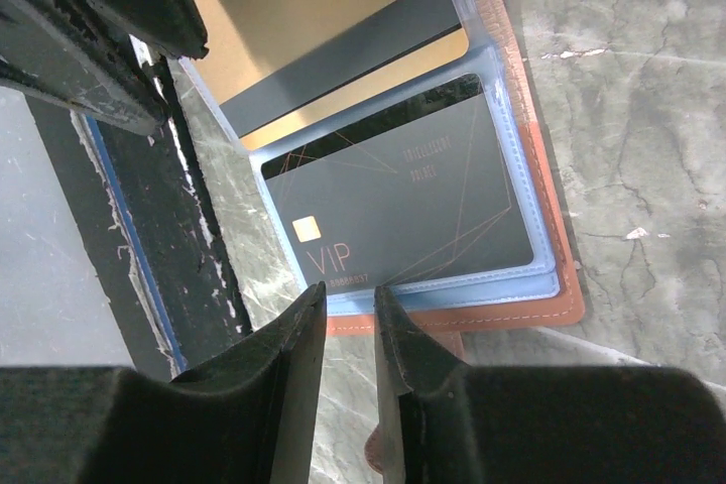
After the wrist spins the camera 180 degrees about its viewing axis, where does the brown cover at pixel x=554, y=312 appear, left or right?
Left.

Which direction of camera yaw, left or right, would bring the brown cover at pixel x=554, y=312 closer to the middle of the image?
Right.

